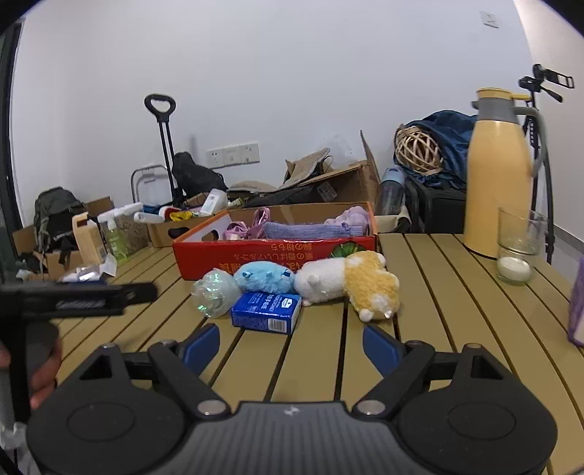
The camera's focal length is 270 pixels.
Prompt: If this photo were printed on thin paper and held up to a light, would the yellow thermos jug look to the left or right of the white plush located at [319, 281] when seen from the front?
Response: right

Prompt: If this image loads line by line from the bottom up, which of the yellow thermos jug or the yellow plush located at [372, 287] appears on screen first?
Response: the yellow plush

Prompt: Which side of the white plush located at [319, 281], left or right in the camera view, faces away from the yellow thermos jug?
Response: left

